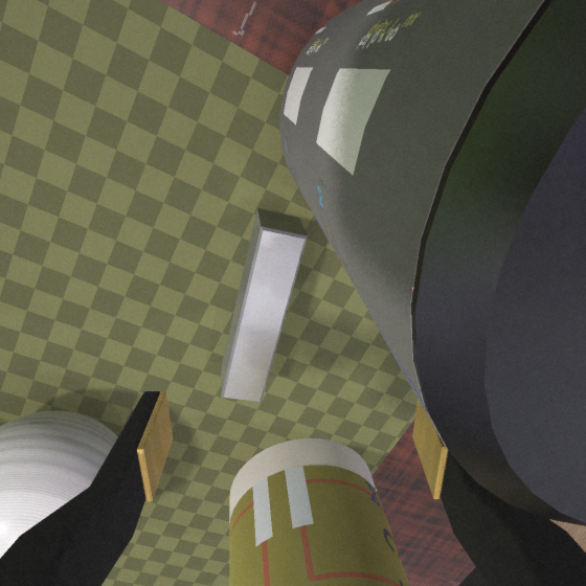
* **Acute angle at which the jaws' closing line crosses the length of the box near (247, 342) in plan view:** 75°
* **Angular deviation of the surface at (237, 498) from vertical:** 1°
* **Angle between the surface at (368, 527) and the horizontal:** 90°
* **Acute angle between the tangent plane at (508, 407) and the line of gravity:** 90°
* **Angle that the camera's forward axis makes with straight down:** 27°
